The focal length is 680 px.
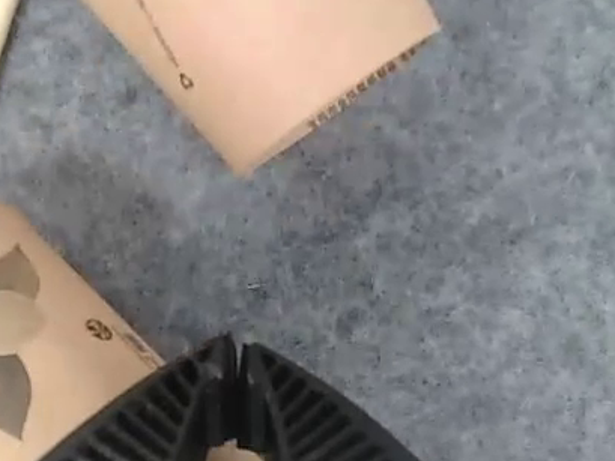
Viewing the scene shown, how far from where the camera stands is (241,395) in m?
0.126

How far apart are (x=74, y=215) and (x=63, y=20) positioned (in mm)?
52

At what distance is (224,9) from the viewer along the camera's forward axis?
123mm

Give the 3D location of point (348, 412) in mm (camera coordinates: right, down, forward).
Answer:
(6, 29, 108)

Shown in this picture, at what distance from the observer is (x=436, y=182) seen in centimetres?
17.8

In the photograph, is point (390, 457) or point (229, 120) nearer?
point (390, 457)

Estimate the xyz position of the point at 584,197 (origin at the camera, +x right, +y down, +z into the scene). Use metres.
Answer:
(0.072, -0.009, 0.180)

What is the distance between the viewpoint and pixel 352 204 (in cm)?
17.6

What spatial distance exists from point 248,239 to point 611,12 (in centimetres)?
11.4

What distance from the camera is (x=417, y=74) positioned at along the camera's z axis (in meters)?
0.181

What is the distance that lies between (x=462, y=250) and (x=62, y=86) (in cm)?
11.3

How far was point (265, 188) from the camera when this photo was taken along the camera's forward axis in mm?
176

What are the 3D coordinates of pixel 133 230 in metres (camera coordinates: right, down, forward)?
(-0.045, 0.000, 0.174)

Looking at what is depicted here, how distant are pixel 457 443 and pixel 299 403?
7.6 cm

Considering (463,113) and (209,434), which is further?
(463,113)

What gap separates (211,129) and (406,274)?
66 millimetres

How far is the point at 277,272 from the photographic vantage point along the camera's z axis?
0.173 meters

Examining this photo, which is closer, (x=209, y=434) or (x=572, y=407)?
(x=209, y=434)

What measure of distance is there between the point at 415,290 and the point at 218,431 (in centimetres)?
7.3

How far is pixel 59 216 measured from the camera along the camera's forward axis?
17.4 cm

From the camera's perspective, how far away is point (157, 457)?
96 mm

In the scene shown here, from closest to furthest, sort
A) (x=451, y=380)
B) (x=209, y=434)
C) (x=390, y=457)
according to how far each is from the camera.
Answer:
(x=390, y=457) < (x=209, y=434) < (x=451, y=380)

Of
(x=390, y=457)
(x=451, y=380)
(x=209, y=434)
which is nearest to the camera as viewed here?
(x=390, y=457)
